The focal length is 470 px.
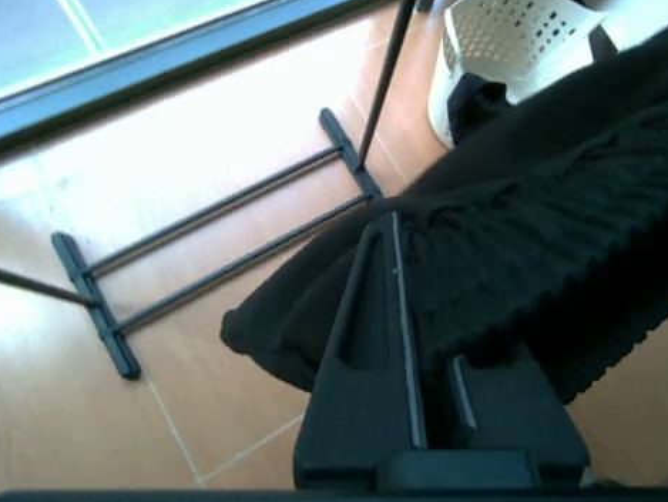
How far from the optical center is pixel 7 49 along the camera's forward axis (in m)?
1.14

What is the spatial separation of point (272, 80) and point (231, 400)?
891 millimetres

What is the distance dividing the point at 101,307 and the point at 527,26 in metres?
1.33

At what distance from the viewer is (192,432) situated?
1.10m

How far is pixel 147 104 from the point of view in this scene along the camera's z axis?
1334 millimetres

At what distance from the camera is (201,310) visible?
118.0cm

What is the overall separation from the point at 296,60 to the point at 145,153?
51.2 centimetres

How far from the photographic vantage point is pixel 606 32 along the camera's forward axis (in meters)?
1.45

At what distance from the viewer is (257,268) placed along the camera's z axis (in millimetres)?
1219

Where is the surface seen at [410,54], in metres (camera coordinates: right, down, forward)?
(0.246, -0.621, 1.457)

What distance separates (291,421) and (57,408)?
52.3 centimetres

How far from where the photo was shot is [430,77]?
1.43 meters

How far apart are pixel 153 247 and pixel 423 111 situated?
0.85 metres

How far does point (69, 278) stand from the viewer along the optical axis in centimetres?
117.7

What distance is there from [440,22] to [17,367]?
1525mm

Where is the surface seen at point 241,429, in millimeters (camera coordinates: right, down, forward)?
(-211, 415, 1105)

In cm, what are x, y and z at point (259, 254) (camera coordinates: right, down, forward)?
(-18.6, 0.9, 122.0)

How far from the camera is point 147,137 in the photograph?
4.277 feet
